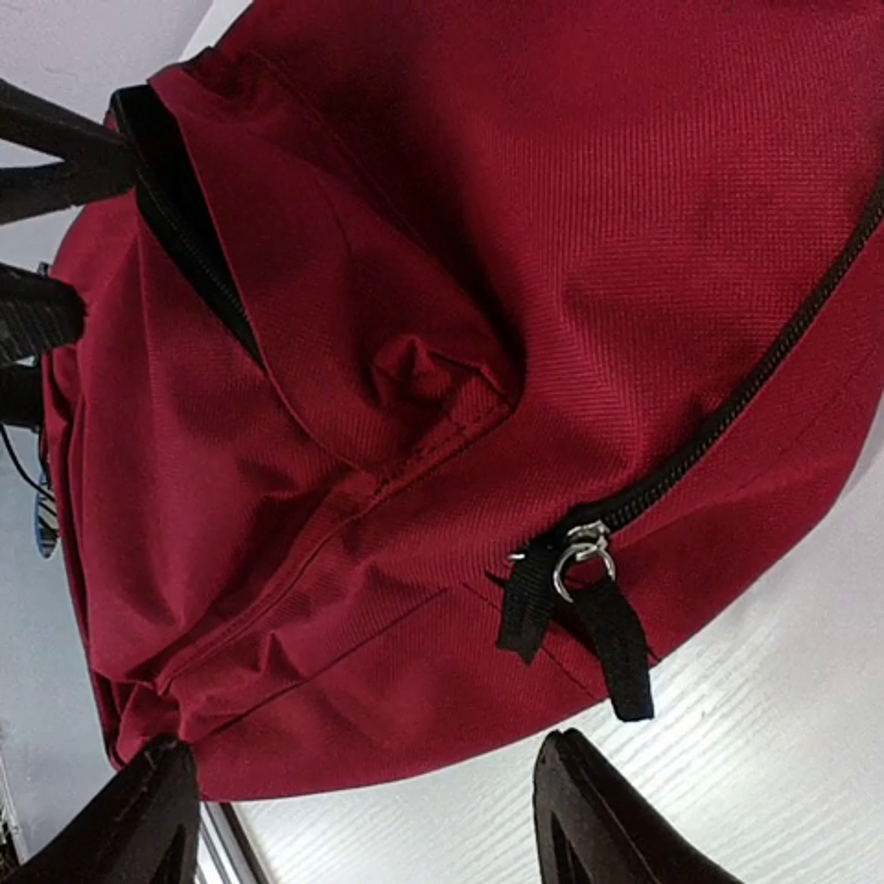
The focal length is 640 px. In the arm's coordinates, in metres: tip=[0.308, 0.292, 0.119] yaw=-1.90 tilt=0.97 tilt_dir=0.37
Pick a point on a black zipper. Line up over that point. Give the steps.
Black zipper: pixel (170, 194)
Going straight down, the gripper lands at: (602, 682)
Gap right in the image ~ -0.060 m
Gap up in the image ~ 0.125 m
Image right, in the arm's axes = (cos(yaw), sin(yaw)) = (cos(-1.90), sin(-1.90)) = (-0.323, -0.946)
Image up, in the arm's axes = (-sin(yaw), cos(yaw)) = (0.946, -0.323)
Move = gap right * image right + gap up * image up = -0.060 * (-0.323, -0.946) + 0.125 * (0.946, -0.323) = (0.138, 0.016) m
Target = tip + move = (0.308, 0.292) + (0.138, 0.016) = (0.446, 0.308) m
Distance to move = sqrt(0.138**2 + 0.016**2) = 0.139 m
Lined up before moving (within 0.02 m)? 0.139 >= 0.02, so no
